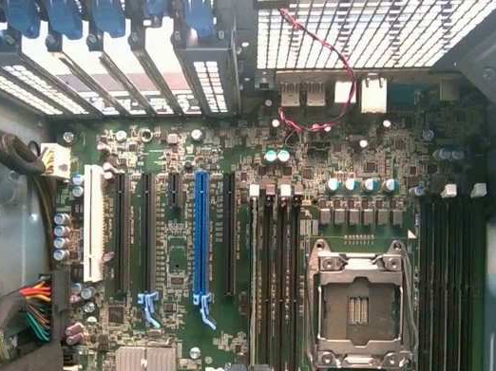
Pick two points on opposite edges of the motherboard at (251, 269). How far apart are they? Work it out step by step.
True size ≈ 31.8 cm
Edge pixels: (60, 267), (482, 272)
Size in pixels = √((482 − 60)² + (272 − 267)²) = 422 px
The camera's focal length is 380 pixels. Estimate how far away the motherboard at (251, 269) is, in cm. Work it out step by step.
Distance = focal length × true size ÷ size in pixels = 380 × 31.8 ÷ 422 = 28.6 cm
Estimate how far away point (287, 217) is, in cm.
27.8
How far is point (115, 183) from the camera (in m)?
0.279
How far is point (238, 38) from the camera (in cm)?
20.3
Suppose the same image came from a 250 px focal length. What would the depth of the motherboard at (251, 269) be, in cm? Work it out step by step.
Distance = focal length × true size ÷ size in pixels = 250 × 31.8 ÷ 422 = 18.8 cm
